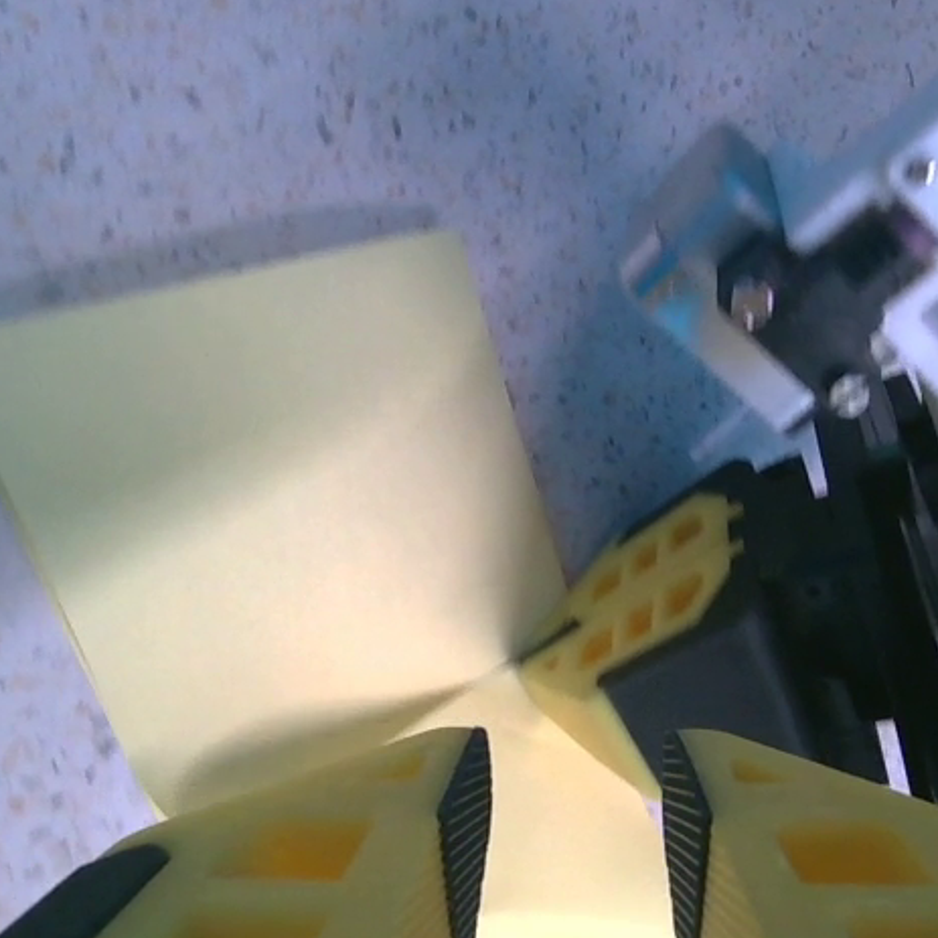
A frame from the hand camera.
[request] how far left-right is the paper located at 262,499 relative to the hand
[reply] From here, 2.5 inches to the left.
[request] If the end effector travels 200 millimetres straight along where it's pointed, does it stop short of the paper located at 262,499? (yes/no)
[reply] No
